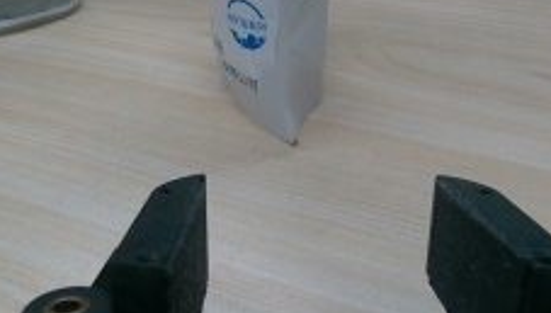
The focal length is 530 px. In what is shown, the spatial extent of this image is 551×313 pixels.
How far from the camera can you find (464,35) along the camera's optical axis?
269 mm

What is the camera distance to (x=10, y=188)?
185 millimetres

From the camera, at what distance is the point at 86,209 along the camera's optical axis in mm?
175

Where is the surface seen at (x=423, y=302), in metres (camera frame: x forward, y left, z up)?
(0.145, -0.041, -0.041)

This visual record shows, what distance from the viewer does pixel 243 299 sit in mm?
146

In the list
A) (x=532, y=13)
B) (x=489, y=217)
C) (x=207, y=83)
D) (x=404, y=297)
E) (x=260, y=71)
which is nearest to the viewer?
(x=489, y=217)

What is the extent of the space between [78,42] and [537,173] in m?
0.220

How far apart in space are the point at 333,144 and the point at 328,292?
0.224 feet

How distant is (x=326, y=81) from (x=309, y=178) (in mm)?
66

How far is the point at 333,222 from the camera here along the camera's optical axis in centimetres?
16.9

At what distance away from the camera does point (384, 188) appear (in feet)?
0.595

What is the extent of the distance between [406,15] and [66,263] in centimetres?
21.5

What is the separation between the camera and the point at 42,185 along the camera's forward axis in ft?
0.607

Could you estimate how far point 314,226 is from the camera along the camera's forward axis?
0.168 m

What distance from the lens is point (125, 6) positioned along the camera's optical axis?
1.001ft

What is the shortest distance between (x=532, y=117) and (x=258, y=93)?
11.1 centimetres

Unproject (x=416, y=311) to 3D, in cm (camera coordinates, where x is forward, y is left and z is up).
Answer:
(14.3, -3.9, -4.3)

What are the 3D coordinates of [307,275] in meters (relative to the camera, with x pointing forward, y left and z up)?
(0.153, -0.009, -0.035)

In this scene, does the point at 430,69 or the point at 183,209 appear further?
the point at 430,69

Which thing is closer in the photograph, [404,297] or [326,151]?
[404,297]

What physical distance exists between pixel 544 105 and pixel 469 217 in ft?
0.528

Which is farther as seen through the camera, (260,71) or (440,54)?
(440,54)

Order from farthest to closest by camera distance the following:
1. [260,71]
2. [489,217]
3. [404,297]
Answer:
[260,71], [404,297], [489,217]
